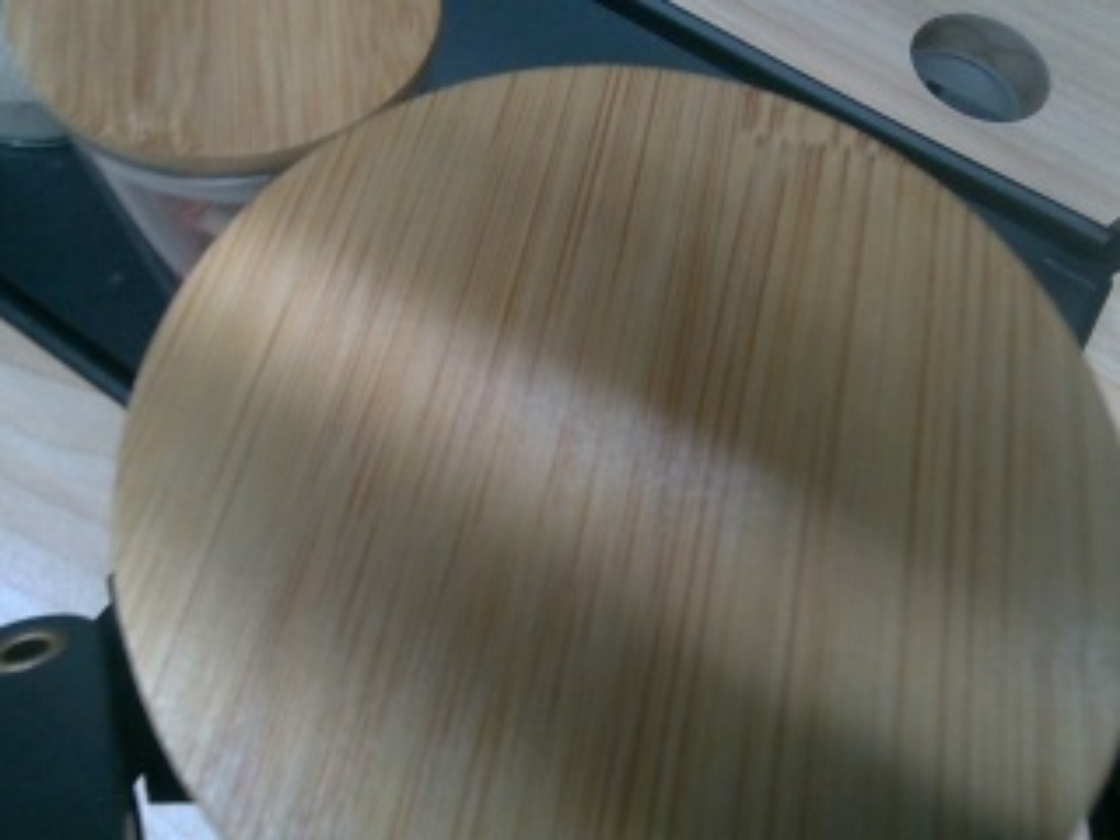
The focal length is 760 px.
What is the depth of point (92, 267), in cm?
19.7
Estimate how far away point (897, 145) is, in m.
0.231
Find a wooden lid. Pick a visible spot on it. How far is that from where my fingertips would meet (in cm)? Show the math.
Where the fingertips would meet: pixel (563, 464), depth ≈ 11.2 cm
Wooden lid: pixel (201, 85), depth ≈ 11.5 cm
Ahead = object depth − fingertip depth = 11.5 − 11.2 = 0.3 cm
Right of the fingertips ≈ -5.4 cm
Down from the fingertips ≈ -5.7 cm
Total distance = √(ahead² + right² + down²) = √(0.3² + (-5.4)² + (-5.7)²) = 7.9 cm
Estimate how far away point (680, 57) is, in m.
0.244
